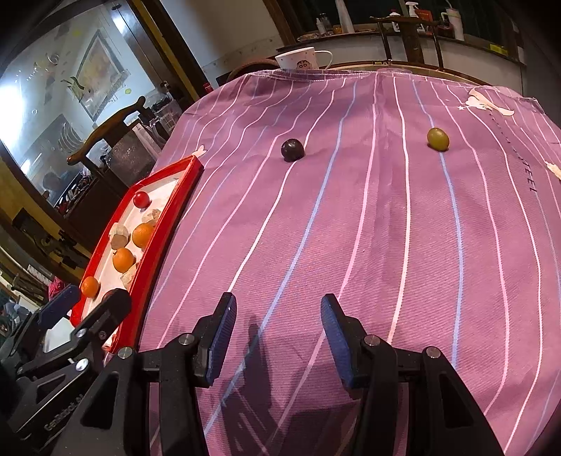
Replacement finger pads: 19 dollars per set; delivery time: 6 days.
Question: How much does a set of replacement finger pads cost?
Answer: A set of replacement finger pads costs 19 dollars.

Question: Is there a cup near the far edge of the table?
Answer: Yes, a cup is sitting near the table's far edge.

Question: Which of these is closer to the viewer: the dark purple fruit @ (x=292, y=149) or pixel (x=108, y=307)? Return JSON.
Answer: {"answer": "pixel (x=108, y=307)"}

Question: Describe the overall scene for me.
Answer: A black gripper reaches over a table with a pinkish-purple striped covering. Small round objects are on the table and in a container at the left, and a cup stands toward the back. Chairs and a counter with various items can be seen in the background.

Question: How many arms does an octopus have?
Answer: An octopus has eight arms.

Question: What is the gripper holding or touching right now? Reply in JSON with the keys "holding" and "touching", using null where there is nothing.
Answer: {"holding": null, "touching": null}

